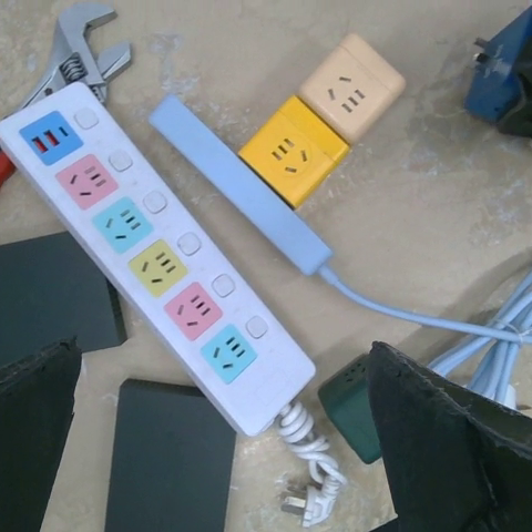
From the camera's view, which of left or right makes the statement 'the blue cube socket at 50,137 lies to the ___ of the cream socket block at 350,89' untrue? -> Right.
From the camera's perspective, is 'to the right of the blue cube socket' a wrong description of where the cream socket block at 350,89 is? -> No.
